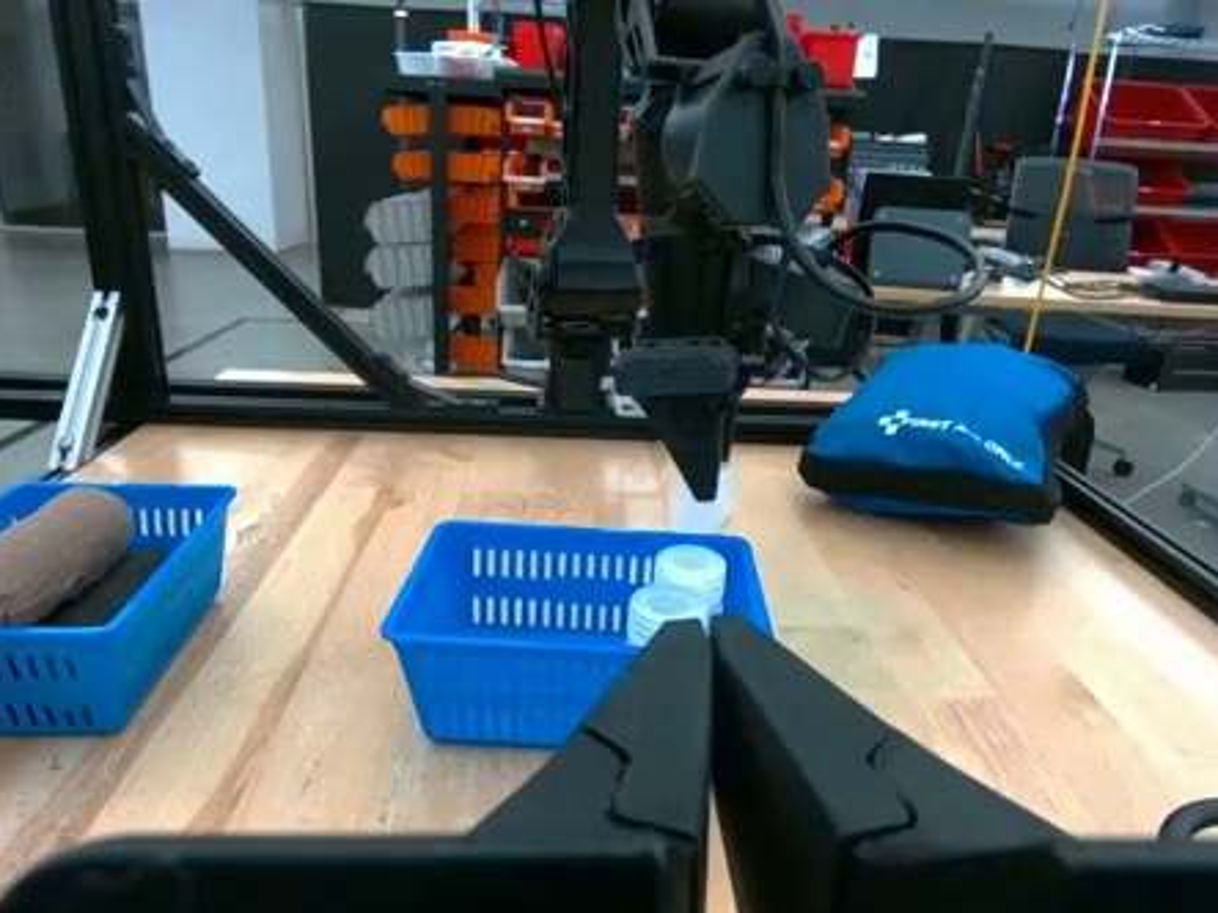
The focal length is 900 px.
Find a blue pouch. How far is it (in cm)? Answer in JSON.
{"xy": [936, 444], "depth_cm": 57.4}
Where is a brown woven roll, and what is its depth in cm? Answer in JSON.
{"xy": [1, 581], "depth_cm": 33.7}
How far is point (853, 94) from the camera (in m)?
2.110
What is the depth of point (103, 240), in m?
0.663
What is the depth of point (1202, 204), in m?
3.487
